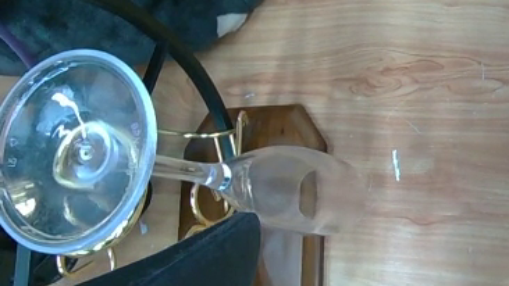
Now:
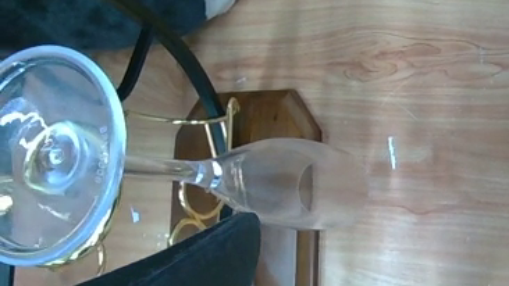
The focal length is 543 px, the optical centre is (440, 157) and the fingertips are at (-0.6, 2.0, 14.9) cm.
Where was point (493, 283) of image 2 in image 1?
out of view
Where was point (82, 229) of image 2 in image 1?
[110, 222]
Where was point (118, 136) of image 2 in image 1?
[150, 133]
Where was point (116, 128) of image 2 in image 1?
[147, 124]
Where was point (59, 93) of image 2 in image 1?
[92, 94]
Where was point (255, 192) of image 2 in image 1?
[261, 197]
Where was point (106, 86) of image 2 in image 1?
[139, 86]
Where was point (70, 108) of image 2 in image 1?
[102, 108]
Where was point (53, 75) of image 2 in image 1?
[88, 77]
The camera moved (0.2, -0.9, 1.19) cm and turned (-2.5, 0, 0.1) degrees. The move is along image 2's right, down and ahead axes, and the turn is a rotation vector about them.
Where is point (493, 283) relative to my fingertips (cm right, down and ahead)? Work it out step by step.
In image 1: out of view, so can't triangulate
Depth ≈ 40.2 cm
Right of the camera = (x − centre x) × depth / focal length = (493 − 440) × 40.2 / 543 = 3.9 cm
Down from the camera = (y − centre y) × depth / focal length = (283 − 157) × 40.2 / 543 = 9.3 cm
From the fingertips = (right, down, depth) − fingertips = (3.9, 9.3, 40.2) − (-0.6, 2.0, 14.9) = (4.5, 7.3, 25.3) cm
Between the fingers? no
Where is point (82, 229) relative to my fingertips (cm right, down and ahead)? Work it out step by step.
In image 1: (110, 222)
Lens distortion: small
With the camera's turn undone = (110, 222) rotated by (2.5, 0, -0.1) degrees = (112, 199)
Parallax in x = 112 − 82 = 30 px
Pixels from centre = 112 − 440 = -328 px
Depth = (focal length × move right − pixels from centre × move ahead) / parallax = (543 × 0.2 − (-328) × 1.19) / 30 = (108.6 − (-390.32)) / 30 = 498.92 / 30 = 16.6 cm
Right of the camera ≈ -11.1 cm
Down from the camera ≈ 2.2 cm
From the fingertips = (right, down, depth) − fingertips = (-11.1, 2.2, 16.6) − (-0.6, 2.0, 14.9) = (-10.5, 0.2, 1.7) cm
Between the fingers? no
